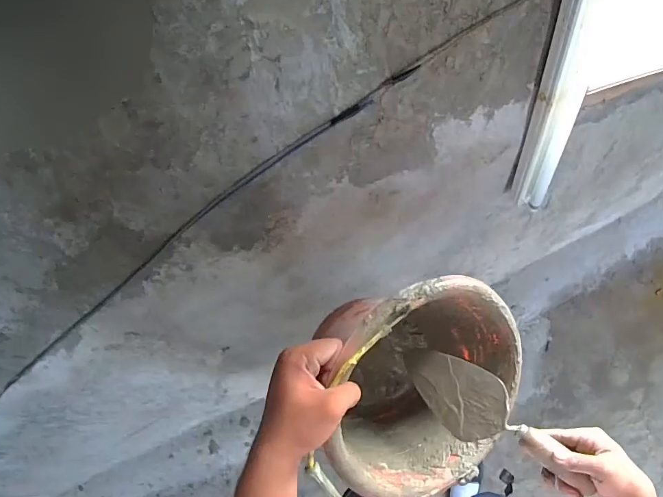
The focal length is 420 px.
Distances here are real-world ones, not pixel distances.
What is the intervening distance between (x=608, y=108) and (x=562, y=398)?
3.394 ft

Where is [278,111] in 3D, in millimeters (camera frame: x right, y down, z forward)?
(-65, -159, 470)

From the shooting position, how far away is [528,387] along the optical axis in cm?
130.8

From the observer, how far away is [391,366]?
0.649 meters

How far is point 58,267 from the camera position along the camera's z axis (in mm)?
505

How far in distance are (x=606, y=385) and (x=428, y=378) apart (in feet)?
3.688

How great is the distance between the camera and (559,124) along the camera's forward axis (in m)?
0.577

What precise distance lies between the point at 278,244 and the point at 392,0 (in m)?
0.418

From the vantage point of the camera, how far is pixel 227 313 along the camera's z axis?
0.814 meters

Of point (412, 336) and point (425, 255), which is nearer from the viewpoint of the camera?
point (412, 336)

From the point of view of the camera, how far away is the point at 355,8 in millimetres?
391

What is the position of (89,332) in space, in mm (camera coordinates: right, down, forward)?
(-433, 129, 645)

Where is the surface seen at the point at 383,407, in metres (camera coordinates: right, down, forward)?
(0.076, 0.245, 0.618)

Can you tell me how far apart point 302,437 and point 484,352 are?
0.309 metres

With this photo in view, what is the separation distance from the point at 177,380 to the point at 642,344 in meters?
1.541

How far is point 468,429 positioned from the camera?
44.9 centimetres

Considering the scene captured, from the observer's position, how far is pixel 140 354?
31.12 inches

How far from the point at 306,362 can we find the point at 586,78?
1.770 ft

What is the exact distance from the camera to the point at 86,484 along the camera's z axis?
1.477m
